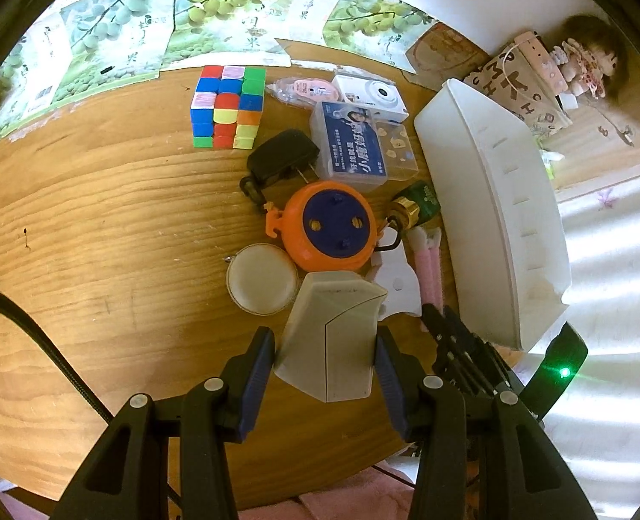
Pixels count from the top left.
Point to the wooden counter, then give the depth in inches.
Answer: 106,245, 6.2 inches
Next: depth of the spot at pixel 473,350 minus depth of the spot at pixel 356,321.
Answer: About 4.3 inches.
Give the pixel coordinates of a grey wedge-shaped box.
Answer: 331,334
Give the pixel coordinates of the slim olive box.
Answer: I don't see a slim olive box.
Is the spot at pixel 181,360 out past 10 inches from the camera? Answer yes or no.
Answer: No
